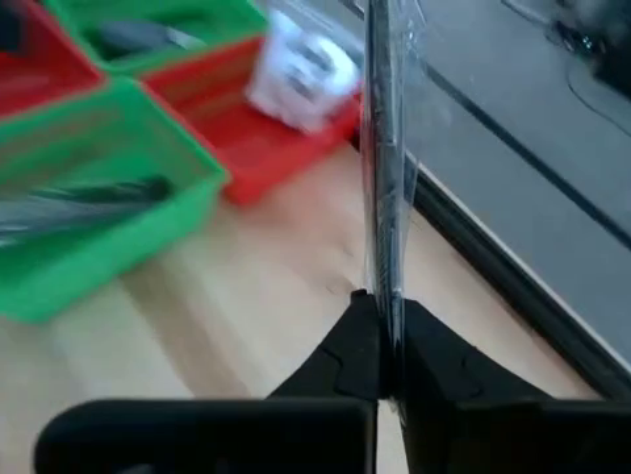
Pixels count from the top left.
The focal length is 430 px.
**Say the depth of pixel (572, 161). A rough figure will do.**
about 1.8 meters

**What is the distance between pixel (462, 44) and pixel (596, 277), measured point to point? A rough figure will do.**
about 1.4 meters

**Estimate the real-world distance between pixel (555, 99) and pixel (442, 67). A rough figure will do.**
about 0.6 meters

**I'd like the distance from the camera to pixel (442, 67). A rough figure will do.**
about 2.1 meters

